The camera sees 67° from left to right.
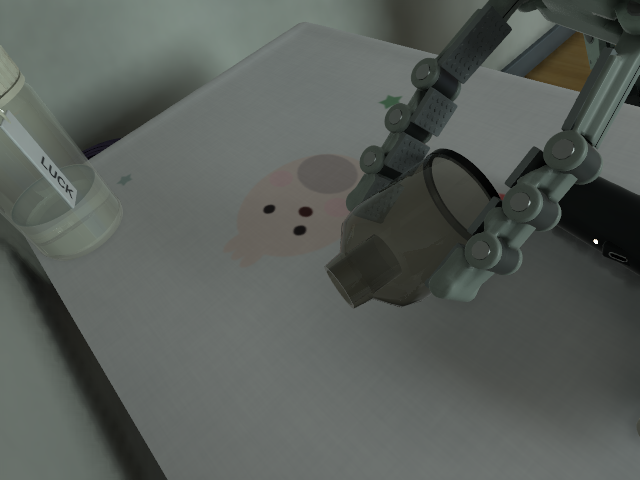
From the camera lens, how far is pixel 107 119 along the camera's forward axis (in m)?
0.797

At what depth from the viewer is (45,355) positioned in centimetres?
32.2

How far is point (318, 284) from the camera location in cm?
32.3

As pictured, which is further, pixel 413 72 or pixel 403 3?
pixel 403 3

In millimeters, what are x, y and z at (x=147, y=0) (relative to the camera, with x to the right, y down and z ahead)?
(-272, -377, 756)

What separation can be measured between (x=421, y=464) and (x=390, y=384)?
0.044 m

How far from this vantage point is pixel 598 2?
17.2 cm

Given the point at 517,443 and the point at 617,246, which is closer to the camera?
the point at 517,443

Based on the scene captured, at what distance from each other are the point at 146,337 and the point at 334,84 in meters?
0.307

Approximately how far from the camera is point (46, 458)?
213 millimetres

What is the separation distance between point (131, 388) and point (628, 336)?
289 millimetres

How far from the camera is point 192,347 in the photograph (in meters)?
0.315

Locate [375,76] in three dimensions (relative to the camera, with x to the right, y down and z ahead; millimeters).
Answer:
(55, -163, 480)

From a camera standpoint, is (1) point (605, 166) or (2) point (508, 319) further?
(1) point (605, 166)

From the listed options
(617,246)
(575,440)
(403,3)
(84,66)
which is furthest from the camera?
(403,3)

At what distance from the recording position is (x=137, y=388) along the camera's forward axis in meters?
0.305

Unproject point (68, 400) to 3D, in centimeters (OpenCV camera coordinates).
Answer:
(-15.5, 9.9, 29.5)

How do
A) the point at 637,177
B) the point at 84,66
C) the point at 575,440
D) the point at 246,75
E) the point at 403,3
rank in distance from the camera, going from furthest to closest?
1. the point at 403,3
2. the point at 84,66
3. the point at 246,75
4. the point at 637,177
5. the point at 575,440

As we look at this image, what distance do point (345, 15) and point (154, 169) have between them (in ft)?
2.356

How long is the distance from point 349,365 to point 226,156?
0.254m

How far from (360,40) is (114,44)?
0.436 m

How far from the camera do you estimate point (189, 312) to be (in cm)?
33.6

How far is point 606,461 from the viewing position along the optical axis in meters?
0.215
